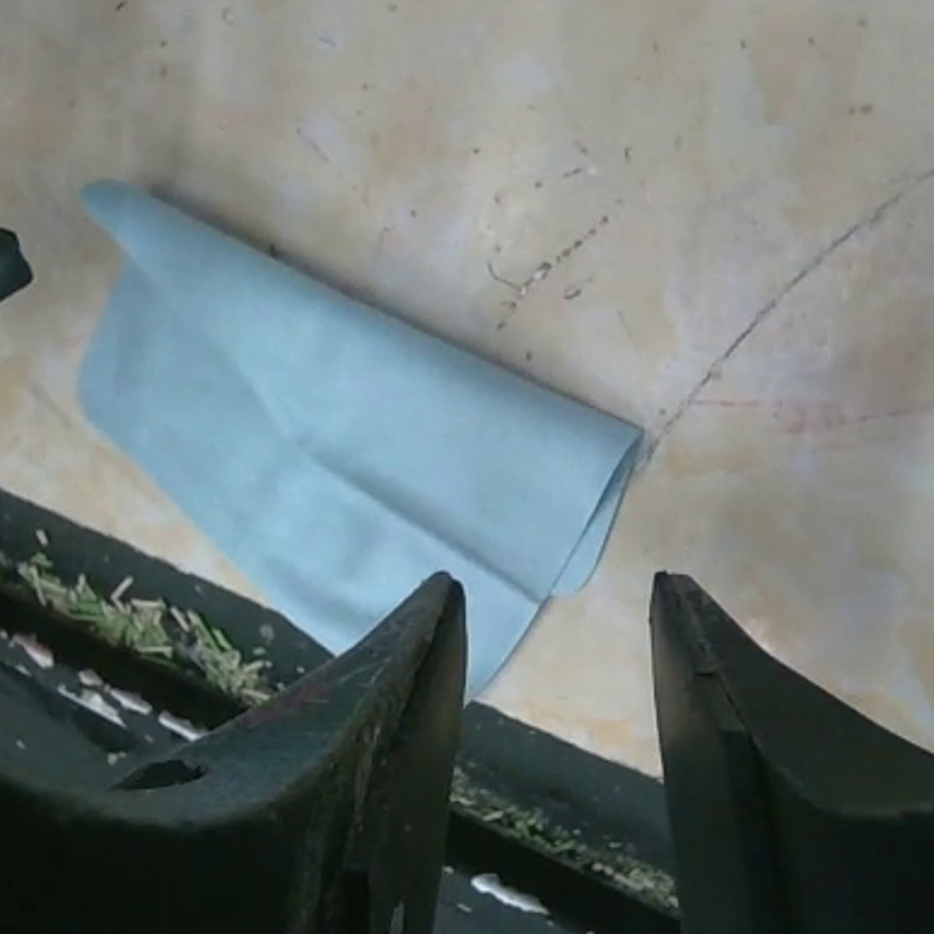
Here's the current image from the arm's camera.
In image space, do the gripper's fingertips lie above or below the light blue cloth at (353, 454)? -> below
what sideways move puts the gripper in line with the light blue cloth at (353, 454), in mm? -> left: 47 mm
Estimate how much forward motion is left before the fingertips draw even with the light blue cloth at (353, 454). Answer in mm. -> roughly 53 mm
